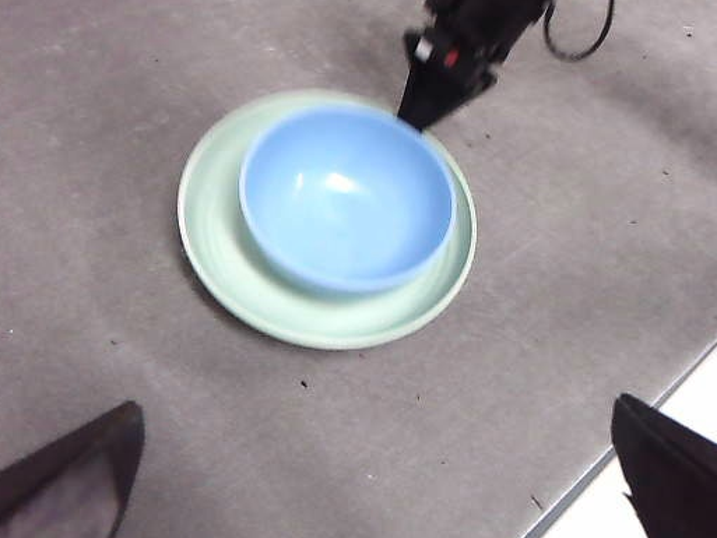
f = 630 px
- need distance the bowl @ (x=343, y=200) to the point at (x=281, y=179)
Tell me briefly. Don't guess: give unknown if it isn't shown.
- I get 2.0 inches.
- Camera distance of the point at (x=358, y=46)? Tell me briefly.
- 25.1 inches from the camera.
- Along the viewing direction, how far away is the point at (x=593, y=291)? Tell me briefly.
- Close to 18.8 inches.
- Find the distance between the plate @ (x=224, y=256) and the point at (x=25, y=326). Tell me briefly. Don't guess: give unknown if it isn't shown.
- Close to 5.1 inches.
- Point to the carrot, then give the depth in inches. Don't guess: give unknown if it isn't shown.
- unknown
